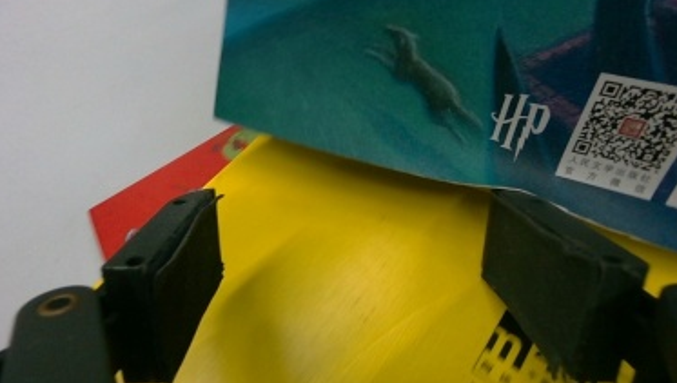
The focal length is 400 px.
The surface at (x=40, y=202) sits 6.9 in from the camera.
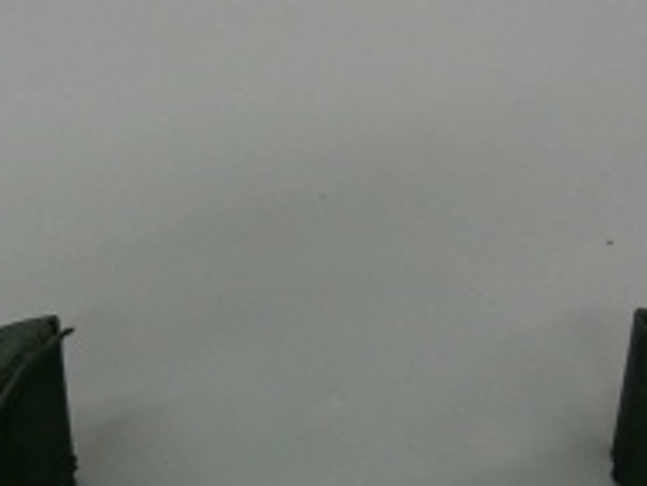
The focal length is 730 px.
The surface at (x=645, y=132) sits 5.4 in from the camera.
